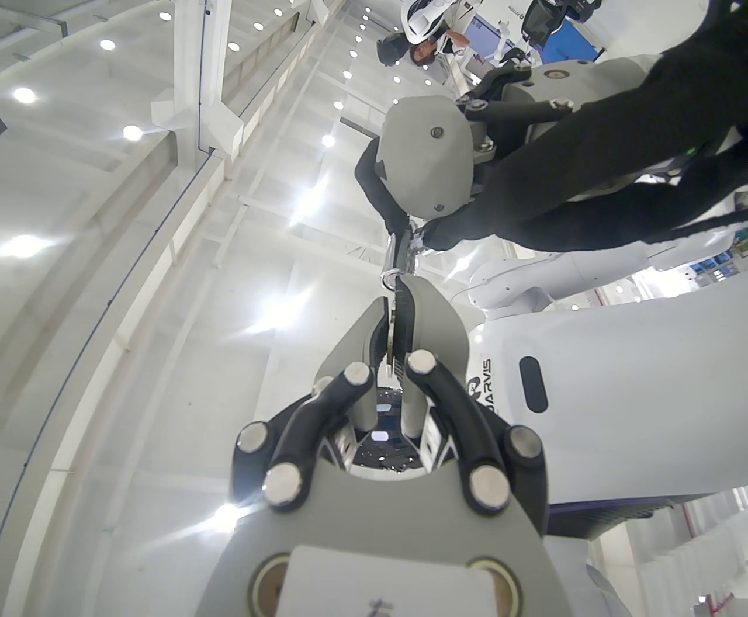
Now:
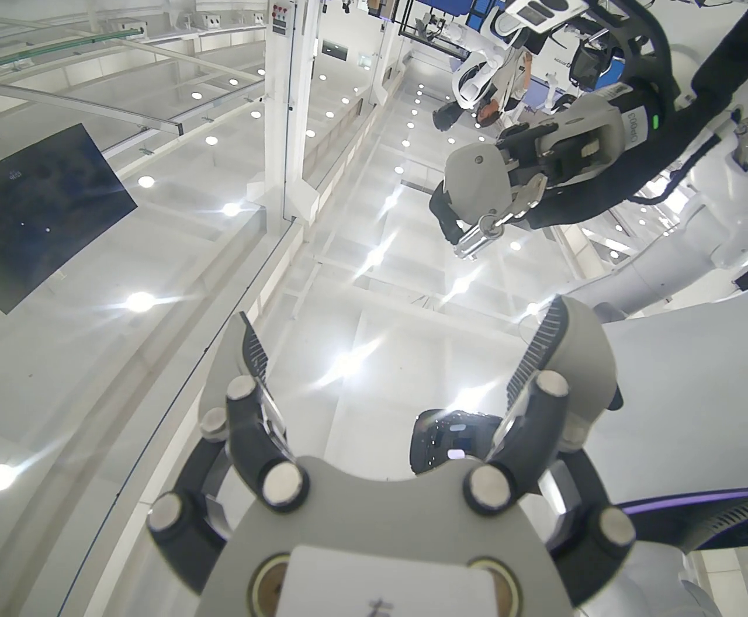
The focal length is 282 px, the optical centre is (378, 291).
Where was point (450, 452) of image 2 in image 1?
[375, 434]
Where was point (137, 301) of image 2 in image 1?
[19, 246]
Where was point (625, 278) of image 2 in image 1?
[561, 267]
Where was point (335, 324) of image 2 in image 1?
[265, 275]
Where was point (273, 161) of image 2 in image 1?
[185, 75]
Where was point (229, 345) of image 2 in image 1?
moved
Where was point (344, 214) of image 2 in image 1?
[274, 150]
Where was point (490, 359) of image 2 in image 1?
hidden
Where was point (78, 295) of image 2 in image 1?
out of view
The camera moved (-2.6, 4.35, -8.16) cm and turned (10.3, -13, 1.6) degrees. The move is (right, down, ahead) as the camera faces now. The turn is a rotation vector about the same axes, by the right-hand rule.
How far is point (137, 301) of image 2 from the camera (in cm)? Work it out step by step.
Match in image 1: (19, 246)
Lens distortion: too large to triangulate
Estimated depth ~ 384.4 cm
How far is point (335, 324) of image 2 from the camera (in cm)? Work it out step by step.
Match in image 1: (265, 275)
Lens distortion: small
Without the rotation = (265, 275) rotated by (-10.3, 13, -1.6) degrees = (334, 328)
Parallax in y = 328 - 324 = 4 px, too small to triangulate
Estimated depth ~ 489.3 cm
